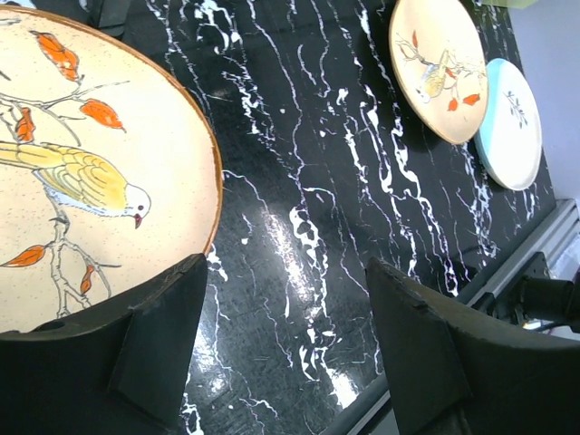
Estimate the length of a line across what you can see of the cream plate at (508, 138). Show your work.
True span ≈ 20.8 cm
Edges: (508, 61), (508, 188)
Span in pixels = 188 − 61 = 127 px
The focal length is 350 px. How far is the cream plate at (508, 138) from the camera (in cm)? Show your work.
Distance from the camera = focal length × true span / span in pixels = 350 × 20.8 / 127 = 57.3 cm
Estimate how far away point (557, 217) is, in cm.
66.9
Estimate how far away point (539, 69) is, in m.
0.671
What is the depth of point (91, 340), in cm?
6.4
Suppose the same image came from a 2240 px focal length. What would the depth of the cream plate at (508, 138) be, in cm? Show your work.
Distance from the camera = focal length × true span / span in pixels = 2240 × 20.8 / 127 = 366.9 cm
